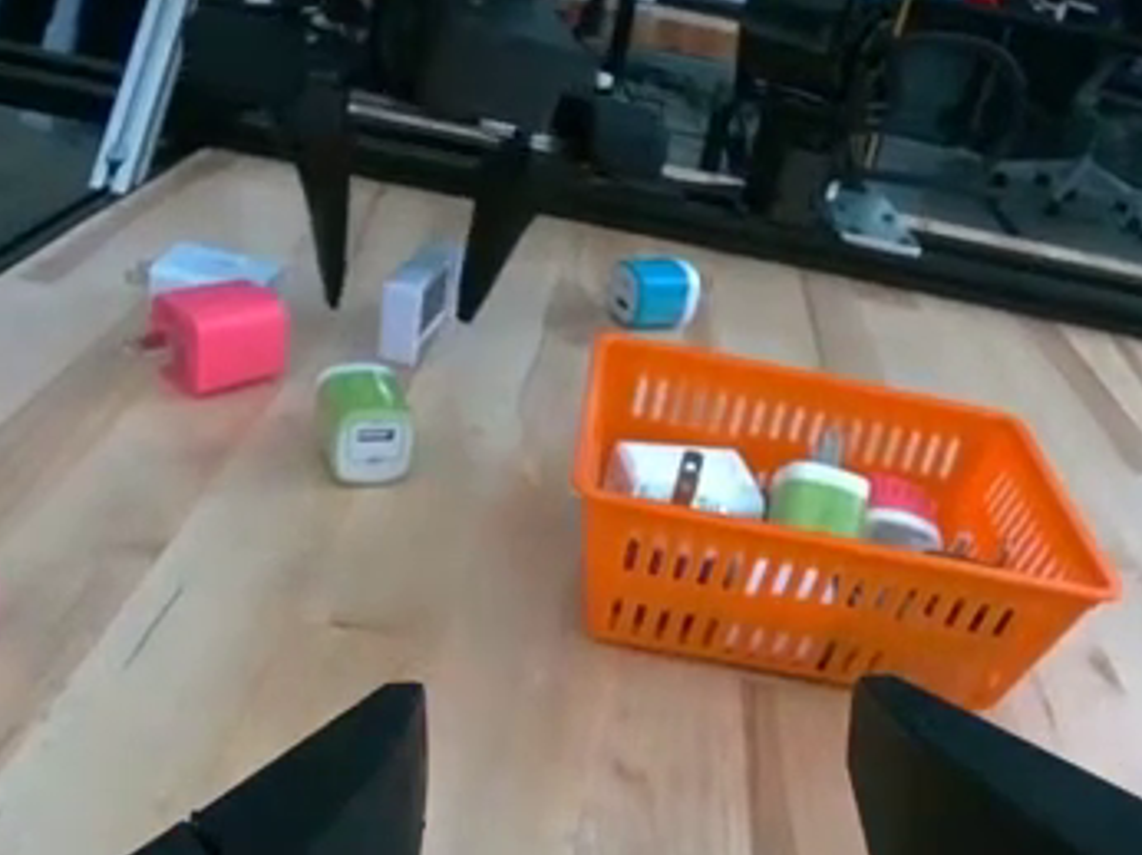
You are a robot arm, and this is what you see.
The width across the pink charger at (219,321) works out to 4.5 centimeters.
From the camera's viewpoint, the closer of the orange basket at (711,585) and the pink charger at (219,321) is the orange basket.
